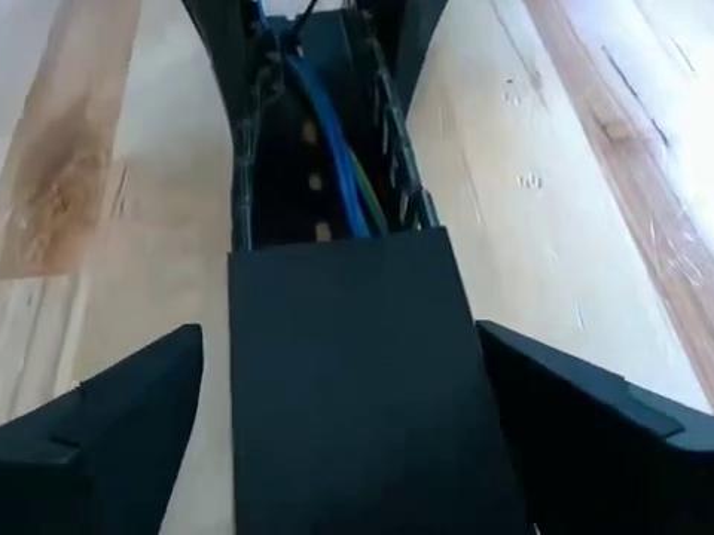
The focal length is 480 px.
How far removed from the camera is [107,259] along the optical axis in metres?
0.156

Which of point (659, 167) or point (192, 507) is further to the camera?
point (659, 167)

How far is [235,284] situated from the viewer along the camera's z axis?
0.092 meters

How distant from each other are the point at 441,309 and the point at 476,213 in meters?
0.081

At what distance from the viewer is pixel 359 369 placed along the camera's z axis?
84 mm

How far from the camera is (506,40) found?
0.673 ft

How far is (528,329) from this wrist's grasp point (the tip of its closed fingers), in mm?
61

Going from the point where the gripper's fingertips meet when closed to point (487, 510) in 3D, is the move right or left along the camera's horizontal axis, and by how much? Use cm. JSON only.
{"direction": "right", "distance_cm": 2.0}

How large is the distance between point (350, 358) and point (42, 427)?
4.7cm

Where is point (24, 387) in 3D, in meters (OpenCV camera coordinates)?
(-0.099, 0.036, 0.135)

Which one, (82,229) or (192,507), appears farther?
(82,229)

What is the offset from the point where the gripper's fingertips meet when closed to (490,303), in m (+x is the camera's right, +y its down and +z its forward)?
(0.040, -0.007, 0.039)

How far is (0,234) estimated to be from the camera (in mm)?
161

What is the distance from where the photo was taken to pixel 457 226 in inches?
6.38

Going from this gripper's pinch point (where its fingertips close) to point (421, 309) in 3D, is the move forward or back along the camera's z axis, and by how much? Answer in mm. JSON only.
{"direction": "back", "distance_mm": 19}

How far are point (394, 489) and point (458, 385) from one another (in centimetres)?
2.0

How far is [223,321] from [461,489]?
92 mm

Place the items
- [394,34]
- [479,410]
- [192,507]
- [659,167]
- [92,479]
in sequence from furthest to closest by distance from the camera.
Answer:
[659,167]
[394,34]
[192,507]
[479,410]
[92,479]

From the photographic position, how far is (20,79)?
199 millimetres

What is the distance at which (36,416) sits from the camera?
0.060m

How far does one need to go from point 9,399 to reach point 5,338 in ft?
0.068

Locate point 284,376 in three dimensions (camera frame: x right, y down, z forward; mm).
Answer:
(-12, 19, 83)

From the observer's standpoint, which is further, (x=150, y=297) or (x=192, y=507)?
(x=150, y=297)

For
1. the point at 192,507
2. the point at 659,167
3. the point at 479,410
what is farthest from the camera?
the point at 659,167

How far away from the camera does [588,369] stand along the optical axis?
0.083 m

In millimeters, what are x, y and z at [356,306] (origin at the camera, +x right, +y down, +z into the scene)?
(0, 7, 90)
